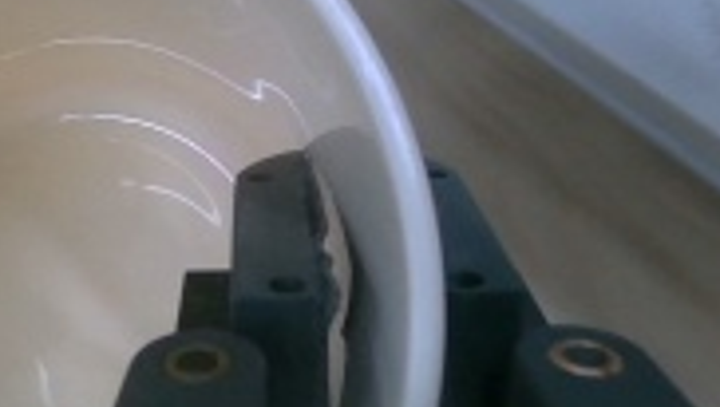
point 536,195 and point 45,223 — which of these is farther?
point 536,195

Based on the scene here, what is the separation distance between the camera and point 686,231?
18.2 cm

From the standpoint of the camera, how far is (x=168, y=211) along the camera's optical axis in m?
0.160

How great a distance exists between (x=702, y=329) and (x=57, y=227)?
12.5cm

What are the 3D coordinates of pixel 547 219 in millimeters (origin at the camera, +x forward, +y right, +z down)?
(183, 38, 3)

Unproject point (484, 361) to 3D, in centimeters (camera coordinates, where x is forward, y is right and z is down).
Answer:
(8.0, 1.1, 1.4)

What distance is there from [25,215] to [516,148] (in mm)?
102

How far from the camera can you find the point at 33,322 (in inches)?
6.11

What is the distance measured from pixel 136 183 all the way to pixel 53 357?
35mm

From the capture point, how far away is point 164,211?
0.525ft

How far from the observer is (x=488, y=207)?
18.4 cm

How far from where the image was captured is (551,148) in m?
0.189

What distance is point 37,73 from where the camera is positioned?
0.475ft

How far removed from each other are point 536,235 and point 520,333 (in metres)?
0.104

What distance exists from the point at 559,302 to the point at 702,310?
2.7 cm

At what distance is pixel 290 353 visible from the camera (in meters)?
0.077

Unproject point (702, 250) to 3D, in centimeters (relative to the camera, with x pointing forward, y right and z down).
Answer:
(18.1, 6.8, 0.9)

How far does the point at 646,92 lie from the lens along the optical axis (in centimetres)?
17.9
